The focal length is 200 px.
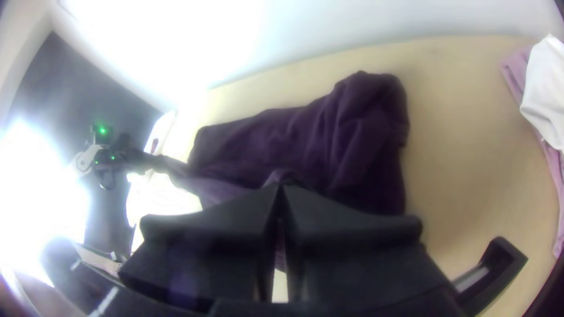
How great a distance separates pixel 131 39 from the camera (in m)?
0.68

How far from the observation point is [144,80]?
104.8 cm

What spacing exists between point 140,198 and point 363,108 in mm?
887

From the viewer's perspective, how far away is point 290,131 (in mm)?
307

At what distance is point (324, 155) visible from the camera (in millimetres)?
241

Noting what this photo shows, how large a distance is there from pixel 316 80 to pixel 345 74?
0.192 ft

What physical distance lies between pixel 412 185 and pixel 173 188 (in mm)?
581

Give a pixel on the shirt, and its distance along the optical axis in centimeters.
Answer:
[306, 141], 28.2 centimeters

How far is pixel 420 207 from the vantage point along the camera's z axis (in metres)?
0.18

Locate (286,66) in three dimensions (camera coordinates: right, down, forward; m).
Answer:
(0.010, -0.162, 0.462)

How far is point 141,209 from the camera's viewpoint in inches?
24.52

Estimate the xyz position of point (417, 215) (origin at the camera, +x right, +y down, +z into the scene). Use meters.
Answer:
(0.155, 0.093, 0.181)

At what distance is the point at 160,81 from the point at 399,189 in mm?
1238

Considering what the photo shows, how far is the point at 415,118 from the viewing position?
0.766 feet

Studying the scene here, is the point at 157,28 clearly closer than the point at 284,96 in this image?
No

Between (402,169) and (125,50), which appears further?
(125,50)

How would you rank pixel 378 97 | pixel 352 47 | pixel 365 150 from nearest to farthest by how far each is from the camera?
pixel 365 150
pixel 378 97
pixel 352 47

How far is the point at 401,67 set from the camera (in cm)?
27.9
